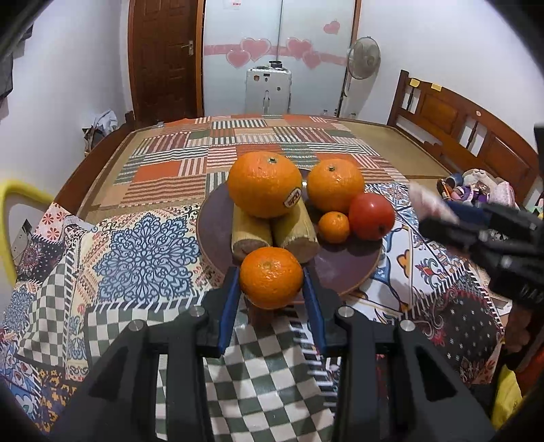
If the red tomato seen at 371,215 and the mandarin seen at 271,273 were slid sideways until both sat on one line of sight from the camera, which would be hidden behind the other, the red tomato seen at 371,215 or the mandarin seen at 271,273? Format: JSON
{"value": "the red tomato"}
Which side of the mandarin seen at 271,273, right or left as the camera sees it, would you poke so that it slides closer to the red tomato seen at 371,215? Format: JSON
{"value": "left"}
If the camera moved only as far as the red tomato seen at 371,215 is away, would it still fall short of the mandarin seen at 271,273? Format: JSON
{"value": "no"}
